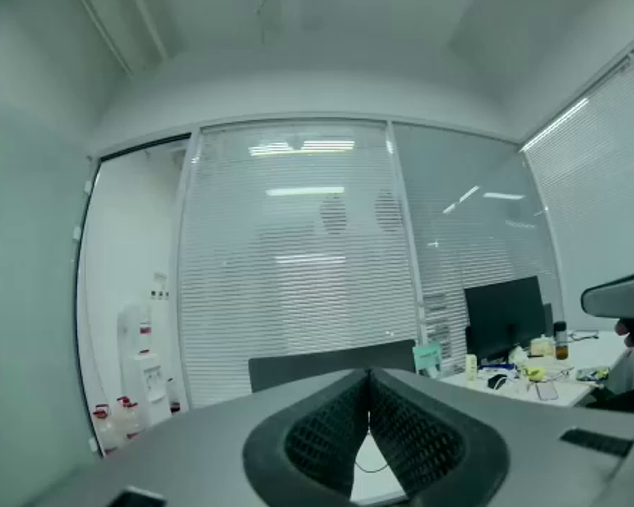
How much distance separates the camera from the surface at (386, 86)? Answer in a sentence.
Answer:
The camera sees the surface at (386, 86) at a depth of 142 cm.
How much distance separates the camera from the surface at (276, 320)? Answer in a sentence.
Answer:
The camera sees the surface at (276, 320) at a depth of 111 cm.
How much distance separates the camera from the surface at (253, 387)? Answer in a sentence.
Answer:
The camera sees the surface at (253, 387) at a depth of 99 cm.
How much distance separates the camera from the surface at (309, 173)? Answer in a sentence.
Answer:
The camera sees the surface at (309, 173) at a depth of 130 cm.
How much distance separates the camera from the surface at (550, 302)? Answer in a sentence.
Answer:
The camera sees the surface at (550, 302) at a depth of 103 cm.
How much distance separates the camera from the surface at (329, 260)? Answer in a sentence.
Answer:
The camera sees the surface at (329, 260) at a depth of 117 cm.
